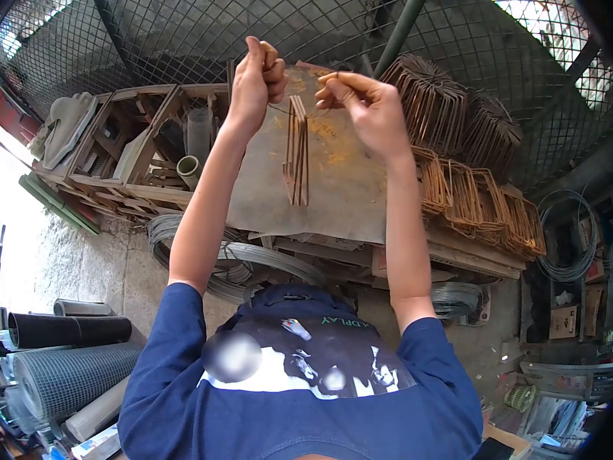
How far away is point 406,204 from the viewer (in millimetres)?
275

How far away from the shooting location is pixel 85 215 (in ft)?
4.146

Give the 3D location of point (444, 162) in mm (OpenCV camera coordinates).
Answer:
(394, -190, 565)

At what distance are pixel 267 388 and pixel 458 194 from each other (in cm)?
66.0

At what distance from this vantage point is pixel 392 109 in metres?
0.220

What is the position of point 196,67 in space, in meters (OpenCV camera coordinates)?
(-0.557, -0.856, 0.914)

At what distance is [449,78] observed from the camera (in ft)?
1.651

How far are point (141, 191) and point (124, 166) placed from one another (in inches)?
20.93

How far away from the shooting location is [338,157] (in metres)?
0.579

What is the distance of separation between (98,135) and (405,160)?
1441mm

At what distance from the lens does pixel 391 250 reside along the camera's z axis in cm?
33.7

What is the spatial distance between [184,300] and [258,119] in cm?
24.6

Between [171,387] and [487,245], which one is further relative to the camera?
[487,245]

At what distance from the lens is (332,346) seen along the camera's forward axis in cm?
29.0

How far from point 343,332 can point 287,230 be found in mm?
257

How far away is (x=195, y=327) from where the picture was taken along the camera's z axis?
0.249 m

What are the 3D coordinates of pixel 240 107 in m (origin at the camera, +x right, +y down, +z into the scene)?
(-0.072, -0.138, 0.231)

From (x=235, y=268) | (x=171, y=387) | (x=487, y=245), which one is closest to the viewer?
(x=171, y=387)

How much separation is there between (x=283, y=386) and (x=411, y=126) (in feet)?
2.189

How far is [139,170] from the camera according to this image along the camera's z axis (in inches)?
30.41

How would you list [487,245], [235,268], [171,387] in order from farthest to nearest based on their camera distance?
[235,268]
[487,245]
[171,387]

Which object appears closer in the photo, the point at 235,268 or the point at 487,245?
the point at 487,245
